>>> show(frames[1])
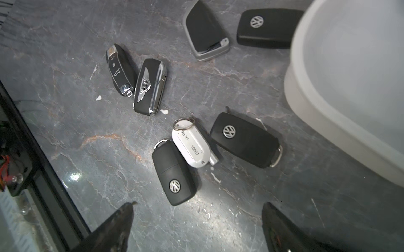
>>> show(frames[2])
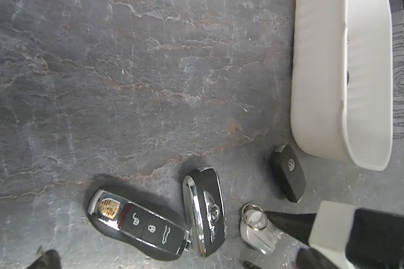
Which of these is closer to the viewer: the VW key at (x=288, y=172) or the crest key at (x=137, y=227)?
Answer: the crest key
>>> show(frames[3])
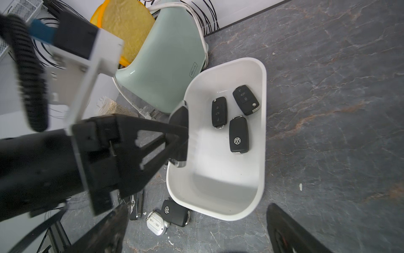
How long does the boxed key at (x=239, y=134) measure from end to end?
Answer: 66mm
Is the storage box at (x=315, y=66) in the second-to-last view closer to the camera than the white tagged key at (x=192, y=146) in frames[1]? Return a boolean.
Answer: false
